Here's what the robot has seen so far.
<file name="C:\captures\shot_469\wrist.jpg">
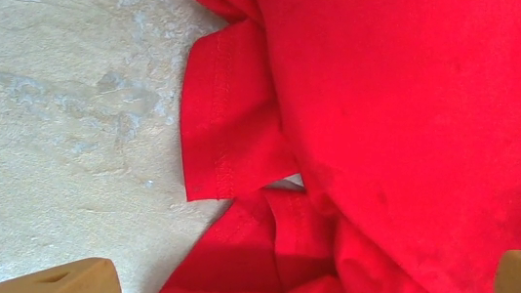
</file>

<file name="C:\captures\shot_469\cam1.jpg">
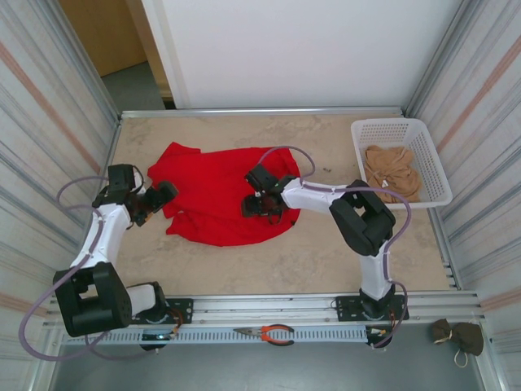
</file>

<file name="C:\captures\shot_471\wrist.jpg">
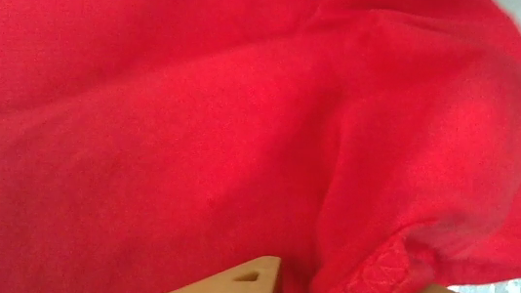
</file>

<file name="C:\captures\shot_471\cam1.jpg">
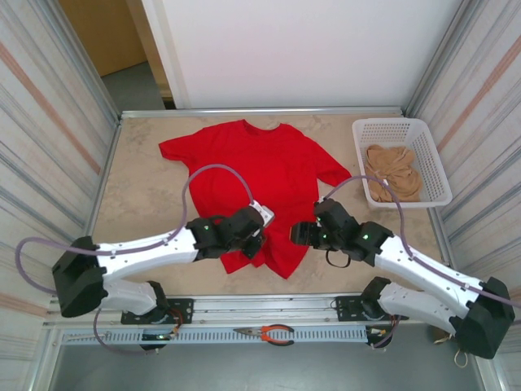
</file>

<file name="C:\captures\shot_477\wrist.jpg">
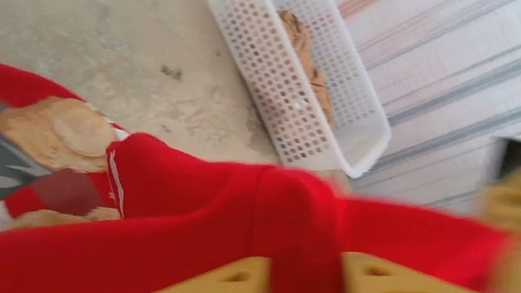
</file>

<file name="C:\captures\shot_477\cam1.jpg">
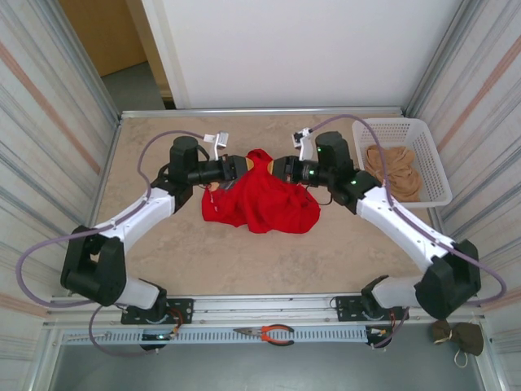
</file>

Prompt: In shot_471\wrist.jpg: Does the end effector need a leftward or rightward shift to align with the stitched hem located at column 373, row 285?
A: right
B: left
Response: A

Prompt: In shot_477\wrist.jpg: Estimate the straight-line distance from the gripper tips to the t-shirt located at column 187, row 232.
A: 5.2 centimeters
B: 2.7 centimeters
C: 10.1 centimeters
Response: A

